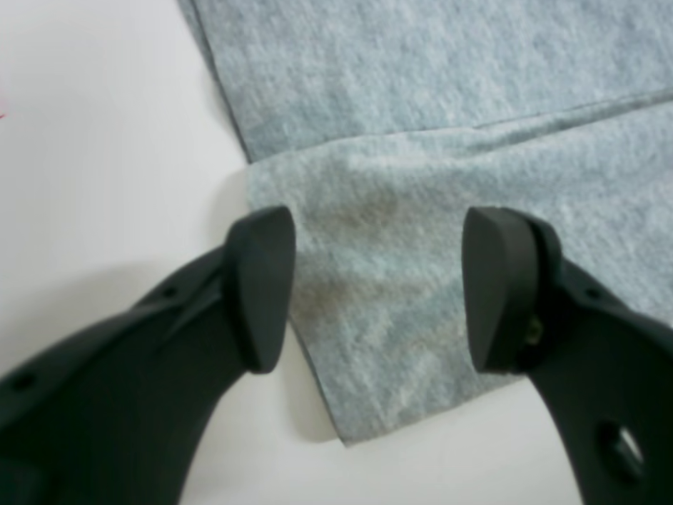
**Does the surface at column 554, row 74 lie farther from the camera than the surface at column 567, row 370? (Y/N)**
Y

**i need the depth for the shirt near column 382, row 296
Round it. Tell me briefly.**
Around 17 cm.

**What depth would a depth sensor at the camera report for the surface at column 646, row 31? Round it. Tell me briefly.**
Depth: 15 cm.

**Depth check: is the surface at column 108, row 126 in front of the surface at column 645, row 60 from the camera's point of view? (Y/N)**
N

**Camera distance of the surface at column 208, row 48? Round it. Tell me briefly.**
19 cm.

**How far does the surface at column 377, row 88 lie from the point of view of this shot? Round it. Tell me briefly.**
Depth: 17 cm.

